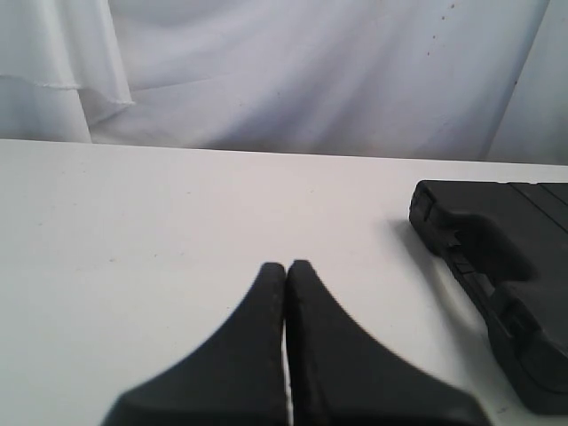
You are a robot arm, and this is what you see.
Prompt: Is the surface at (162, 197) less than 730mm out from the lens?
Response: yes

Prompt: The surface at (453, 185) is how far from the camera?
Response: Estimated at 515mm.

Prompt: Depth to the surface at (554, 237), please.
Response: Roughly 419mm.

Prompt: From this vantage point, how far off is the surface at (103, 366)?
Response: It's about 336mm away.

